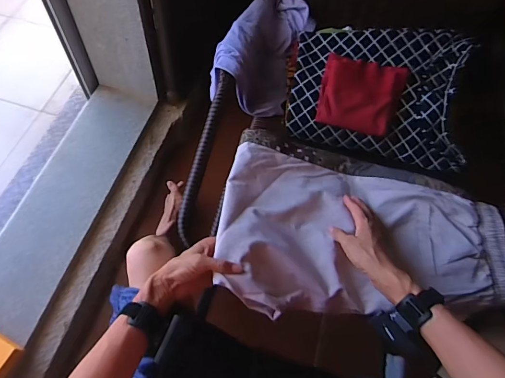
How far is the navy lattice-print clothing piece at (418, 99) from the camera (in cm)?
73.6
